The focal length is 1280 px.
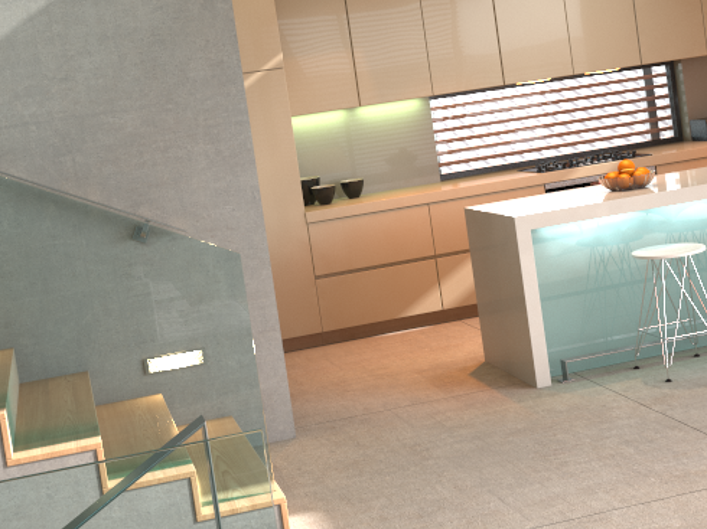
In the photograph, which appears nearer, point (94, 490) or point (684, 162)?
point (94, 490)

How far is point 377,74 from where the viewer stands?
28.3 feet

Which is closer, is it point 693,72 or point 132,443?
point 132,443

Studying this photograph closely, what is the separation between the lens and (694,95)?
9633 millimetres

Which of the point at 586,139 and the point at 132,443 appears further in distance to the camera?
the point at 586,139

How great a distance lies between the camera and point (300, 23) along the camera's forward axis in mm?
8464

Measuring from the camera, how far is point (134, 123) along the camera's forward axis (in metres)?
6.05

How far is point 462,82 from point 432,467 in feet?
12.6

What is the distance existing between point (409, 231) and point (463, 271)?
477mm

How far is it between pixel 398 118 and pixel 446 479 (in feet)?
13.6

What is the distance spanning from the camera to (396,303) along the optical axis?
859 cm

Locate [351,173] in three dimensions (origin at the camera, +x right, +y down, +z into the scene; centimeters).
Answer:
(-2, -65, 905)

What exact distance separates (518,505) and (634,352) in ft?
7.23

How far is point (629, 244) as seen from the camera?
22.6 ft

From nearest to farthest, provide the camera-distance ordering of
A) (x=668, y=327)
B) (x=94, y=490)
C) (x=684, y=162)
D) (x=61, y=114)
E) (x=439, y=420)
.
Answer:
(x=94, y=490)
(x=61, y=114)
(x=439, y=420)
(x=668, y=327)
(x=684, y=162)

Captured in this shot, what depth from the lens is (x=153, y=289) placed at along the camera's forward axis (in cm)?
483

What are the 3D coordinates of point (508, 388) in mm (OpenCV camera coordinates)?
(810, 644, 6761)

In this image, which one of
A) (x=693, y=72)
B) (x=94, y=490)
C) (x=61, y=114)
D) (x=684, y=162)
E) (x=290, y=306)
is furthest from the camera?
(x=693, y=72)

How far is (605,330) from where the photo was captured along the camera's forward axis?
22.7ft

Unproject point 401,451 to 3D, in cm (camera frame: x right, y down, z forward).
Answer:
(22, 85, 591)

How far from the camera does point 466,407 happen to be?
6.51 meters

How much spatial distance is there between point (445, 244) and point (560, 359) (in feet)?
6.63

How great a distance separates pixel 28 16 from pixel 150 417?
2142mm
